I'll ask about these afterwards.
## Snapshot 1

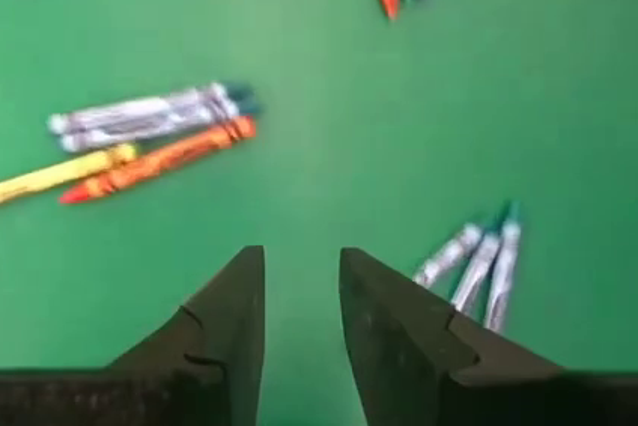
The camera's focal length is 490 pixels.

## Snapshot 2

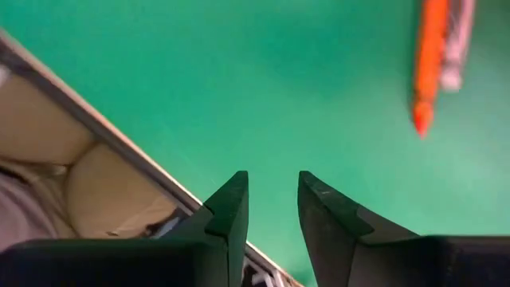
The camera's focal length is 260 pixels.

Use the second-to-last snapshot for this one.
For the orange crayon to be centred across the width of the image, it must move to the right.
